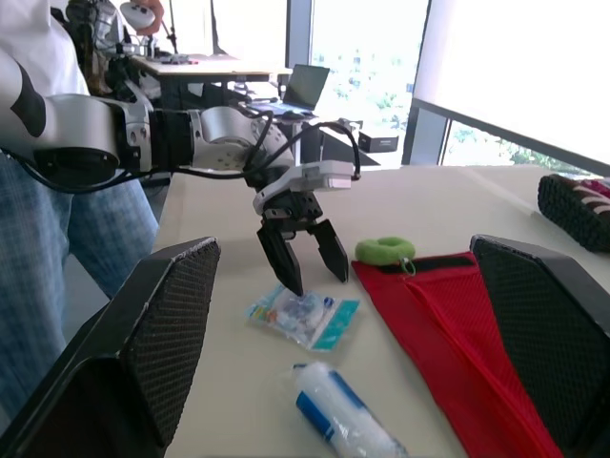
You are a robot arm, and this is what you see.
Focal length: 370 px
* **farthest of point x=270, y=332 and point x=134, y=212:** point x=134, y=212
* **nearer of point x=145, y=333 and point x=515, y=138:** point x=145, y=333
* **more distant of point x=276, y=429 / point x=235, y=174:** point x=235, y=174
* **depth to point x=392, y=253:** 437 mm
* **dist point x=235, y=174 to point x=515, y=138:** 905 mm
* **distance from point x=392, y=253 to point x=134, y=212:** 534 mm
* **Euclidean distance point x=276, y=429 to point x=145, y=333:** 235 mm
